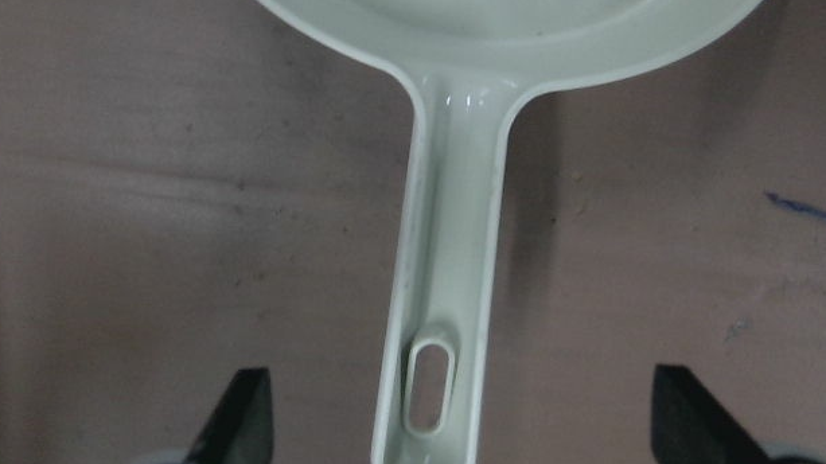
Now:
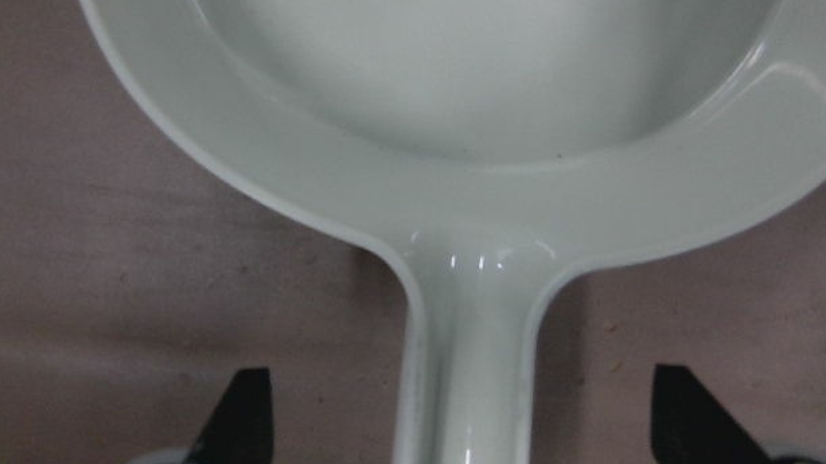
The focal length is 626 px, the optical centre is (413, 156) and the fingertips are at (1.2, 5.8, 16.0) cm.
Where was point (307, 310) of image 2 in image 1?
[335, 157]
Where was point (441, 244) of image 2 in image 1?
[441, 83]
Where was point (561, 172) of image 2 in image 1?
[539, 45]
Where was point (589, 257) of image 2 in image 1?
[548, 87]
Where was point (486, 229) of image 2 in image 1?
[474, 74]
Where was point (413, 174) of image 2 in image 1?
[423, 45]
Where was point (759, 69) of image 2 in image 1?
out of view
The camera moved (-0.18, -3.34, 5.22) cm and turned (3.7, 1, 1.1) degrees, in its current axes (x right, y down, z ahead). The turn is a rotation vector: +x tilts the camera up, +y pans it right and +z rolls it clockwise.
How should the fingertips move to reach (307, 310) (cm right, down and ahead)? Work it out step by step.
In image 1: (335, 157)
Lens distortion: small
Without the rotation = (335, 157) rotated by (-3.7, -1, -1.1) degrees = (324, 199)
Parallax in y = 199 − 310 = -111 px
Pixels from centre = 199 − 156 = 43 px
Depth = (focal length × move down − pixels from centre × move ahead) ÷ parallax = (626 × (-3.34) − 43 × 5.22) ÷ (-111) = (-2090.84 − 224.46) ÷ (-111) = -2315.3 ÷ (-111) = 20.9 cm
Right of the camera = (x − centre x) × depth ÷ focal length = (307 − 413) × 20.9 ÷ 626 = -3.5 cm
Down from the camera = (y − centre y) × depth ÷ focal length = (310 − 156) × 20.9 ÷ 626 = 5.1 cm
From the fingertips = (right, down, depth) − fingertips = (-3.5, 5.1, 20.9) − (1.2, 5.8, 16.0) = (-4.7, -0.7, 4.9) cm
Between the fingers? no
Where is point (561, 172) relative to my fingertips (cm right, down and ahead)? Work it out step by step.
In image 1: (539, 45)
Lens distortion: small
Without the rotation = (539, 45) rotated by (-3.7, -1, -1.1) degrees = (525, 84)
Parallax in y = 84 − 172 = -88 px
Pixels from centre = 84 − 156 = -72 px
Depth = (focal length × move down − pixels from centre × move ahead) ÷ parallax = (626 × (-3.34) − (-72) × 5.22) ÷ (-88) = (-2090.84 − (-375.84)) ÷ (-88) = -1715 ÷ (-88) = 19.5 cm
Right of the camera = (x − centre x) × depth ÷ focal length = (561 − 413) × 19.5 ÷ 626 = 4.6 cm
Down from the camera = (y − centre y) × depth ÷ focal length = (172 − 156) × 19.5 ÷ 626 = 0.5 cm
From the fingertips = (right, down, depth) − fingertips = (4.6, 0.5, 19.5) − (1.2, 5.8, 16.0) = (3.4, -5.3, 3.5) cm
Between the fingers? no
